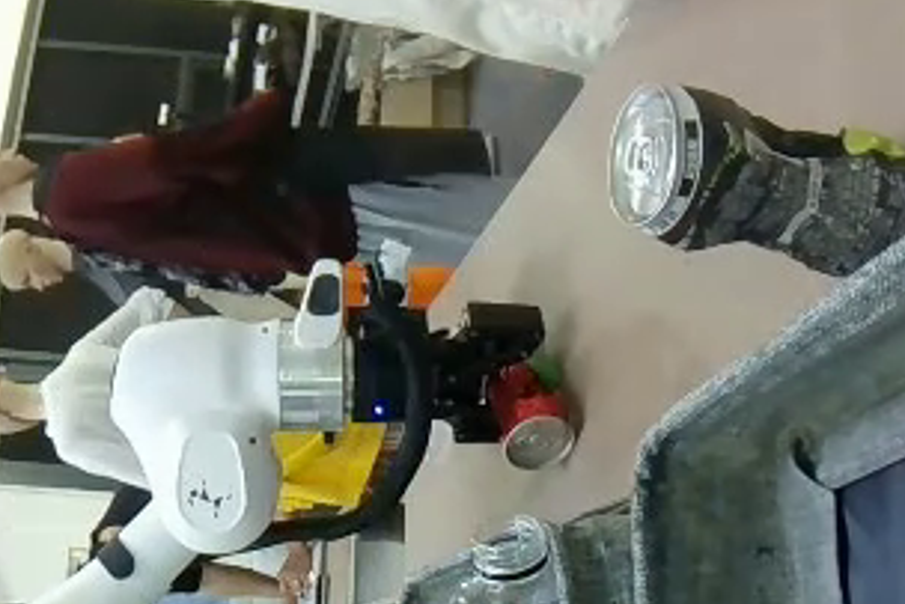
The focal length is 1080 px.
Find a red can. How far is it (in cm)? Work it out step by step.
Position in the image: (534, 418)
Endpoints: (517, 364), (545, 464)
Size in the image = sqrt((545 - 517)^2 + (464 - 364)^2) = 104 px
Actual size ≈ 7.8 cm
Depth = focal length * actual size / size in the image = 1080 * 7.8 / 104 = 81.0 cm
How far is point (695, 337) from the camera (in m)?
0.588
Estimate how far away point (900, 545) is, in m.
0.384
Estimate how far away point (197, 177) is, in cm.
220.3
